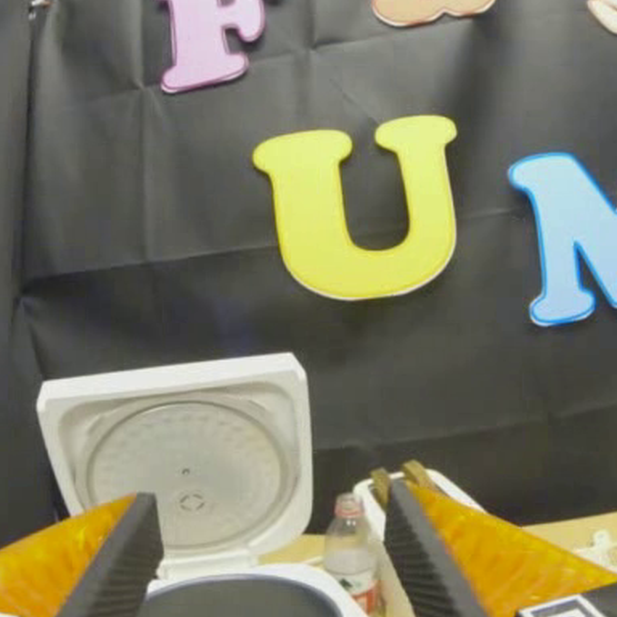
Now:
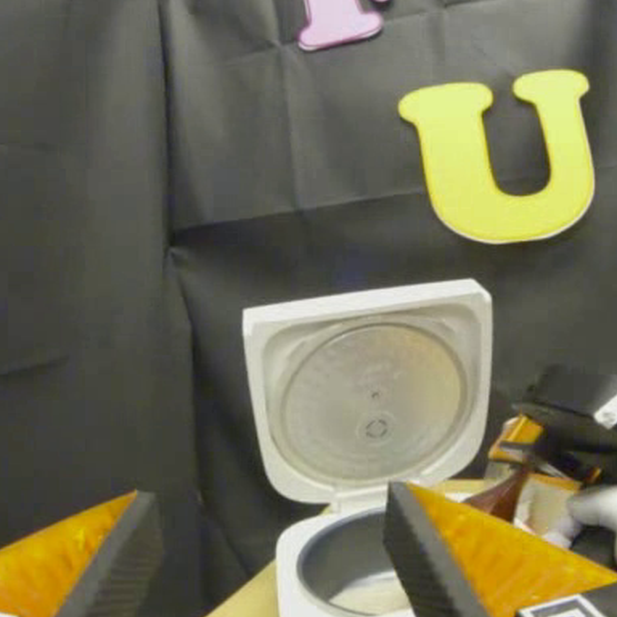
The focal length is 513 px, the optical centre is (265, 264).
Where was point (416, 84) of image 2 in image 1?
[274, 131]
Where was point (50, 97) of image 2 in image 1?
out of view
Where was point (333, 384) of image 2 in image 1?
[139, 460]
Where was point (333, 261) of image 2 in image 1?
[180, 314]
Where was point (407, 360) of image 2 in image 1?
[217, 437]
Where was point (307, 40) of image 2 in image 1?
[170, 82]
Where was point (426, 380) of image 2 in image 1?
[240, 456]
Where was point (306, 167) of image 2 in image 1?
[157, 217]
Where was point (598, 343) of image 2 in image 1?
[460, 398]
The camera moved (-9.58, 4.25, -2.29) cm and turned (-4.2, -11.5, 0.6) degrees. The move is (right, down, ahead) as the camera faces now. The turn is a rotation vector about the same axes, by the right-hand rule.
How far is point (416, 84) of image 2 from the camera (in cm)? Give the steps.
Same point in image 1: (274, 131)
Lens distortion: too large to triangulate
Depth ~ 89.6 cm
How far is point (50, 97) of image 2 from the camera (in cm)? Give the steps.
Same point in image 1: out of view, so can't triangulate
Depth ~ 86.1 cm
